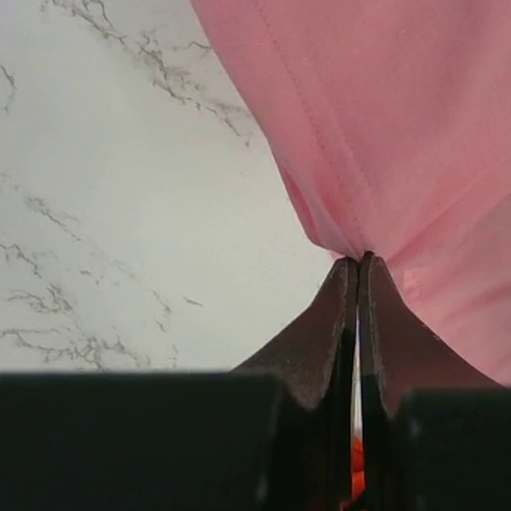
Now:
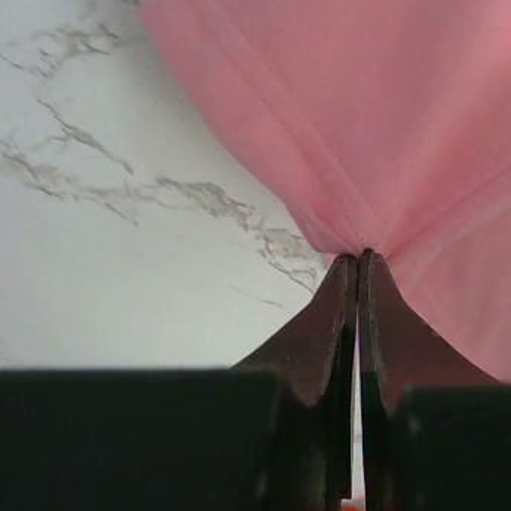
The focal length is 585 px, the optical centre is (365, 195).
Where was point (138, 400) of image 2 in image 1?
on the gripper
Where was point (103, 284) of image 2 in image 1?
[196, 191]
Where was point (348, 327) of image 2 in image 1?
on the gripper
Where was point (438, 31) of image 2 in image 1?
out of view
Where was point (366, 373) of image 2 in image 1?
on the gripper
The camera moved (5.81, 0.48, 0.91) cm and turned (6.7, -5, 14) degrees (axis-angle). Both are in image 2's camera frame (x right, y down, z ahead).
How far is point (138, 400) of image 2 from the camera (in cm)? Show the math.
Match in image 1: it moves with the camera, so can't triangulate
Depth ≈ 3.3 cm
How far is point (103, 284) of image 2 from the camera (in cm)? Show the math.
Match in image 1: (196, 191)
Lens distortion: small
With the camera's turn undone = (196, 191) rotated by (-6.7, 5, -14) degrees = (261, 293)
Parallax in x = 261 - 103 = 158 px
Pixels from centre = 261 - 365 = -104 px
Depth = (focal length × move right - pixels from centre × move ahead) / parallax = (585 × 5.81 - (-104) × 0.91) / 158 = (3398.85 - (-94.64)) / 158 = 3493.49 / 158 = 22.1 cm
